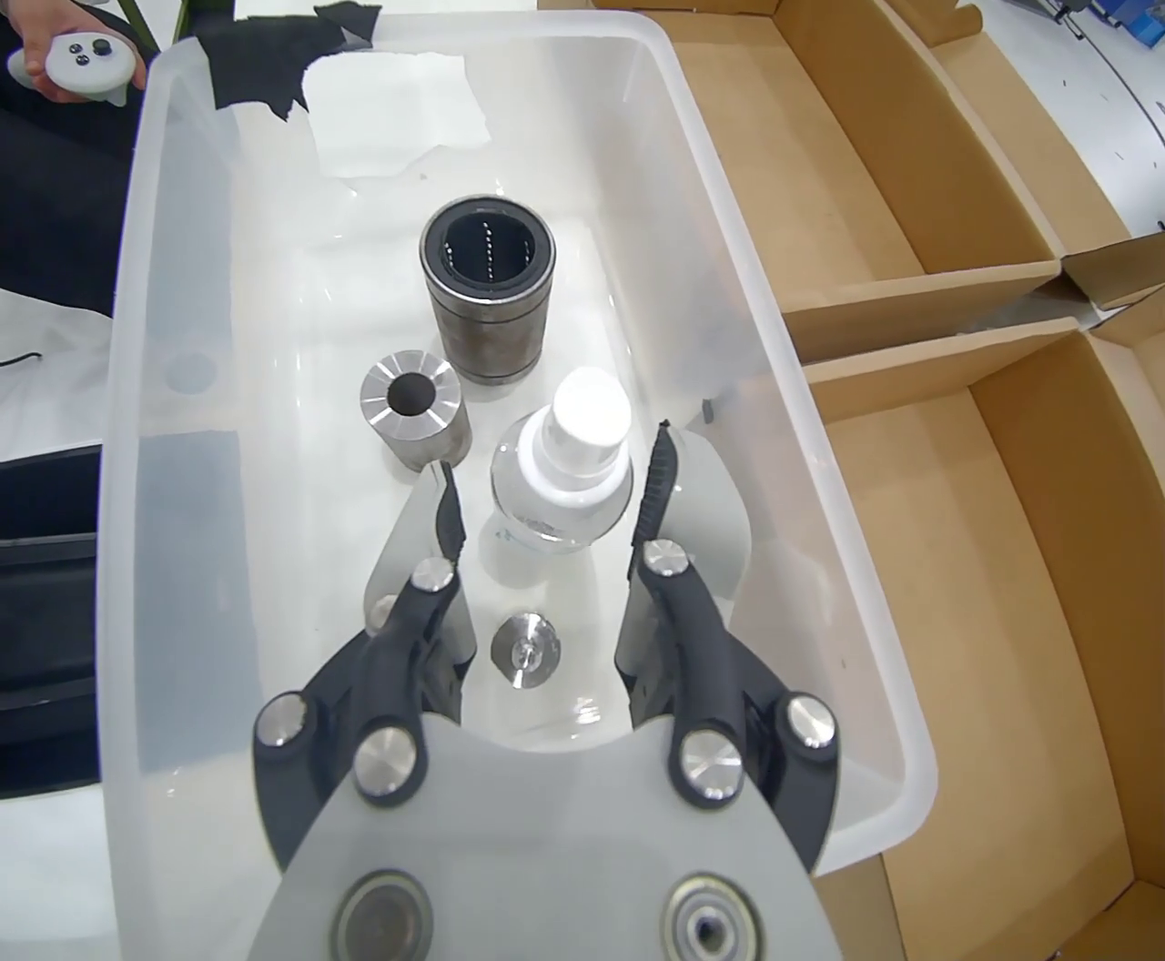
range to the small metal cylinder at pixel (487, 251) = 18.2 cm
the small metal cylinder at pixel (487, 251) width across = 4.7 cm
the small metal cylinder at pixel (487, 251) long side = 7.9 cm
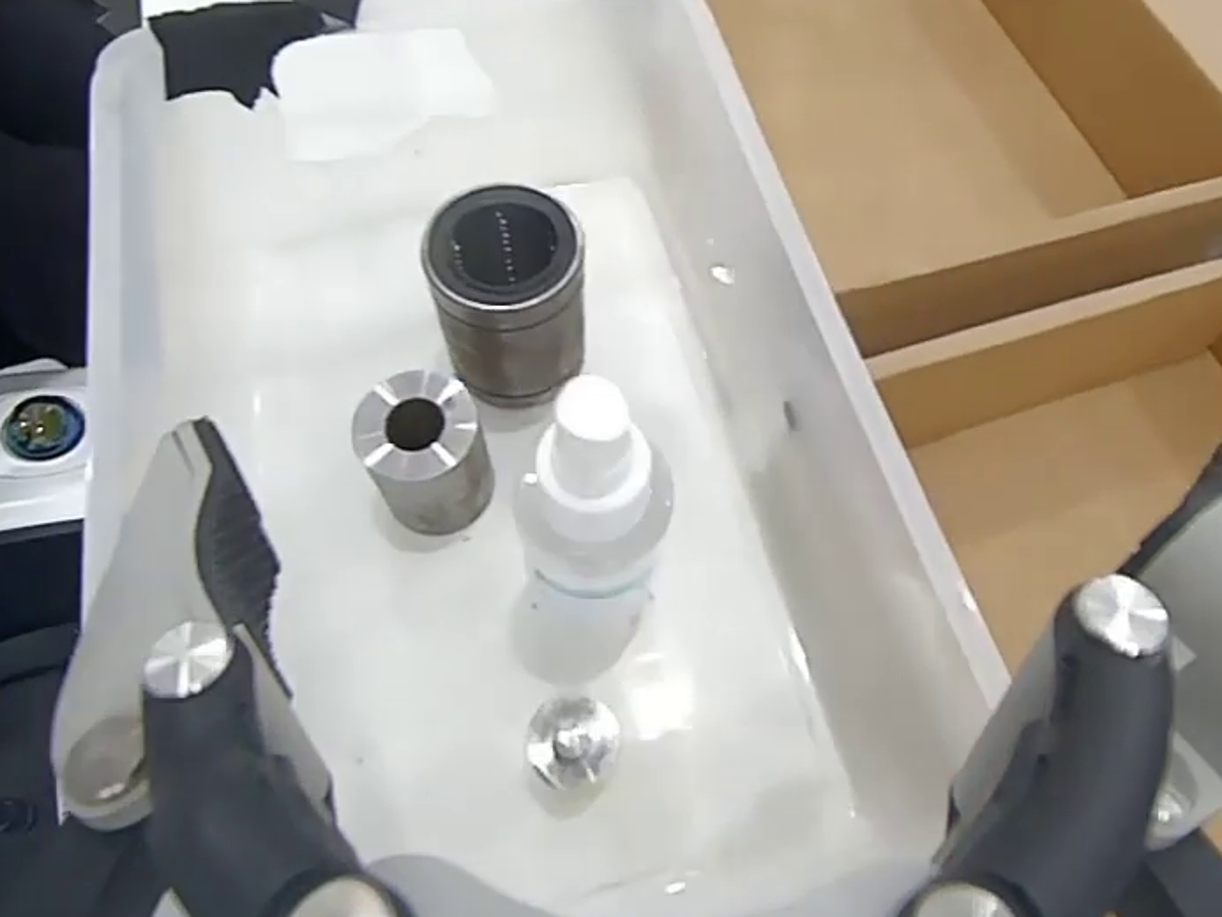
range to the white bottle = 18.1 cm
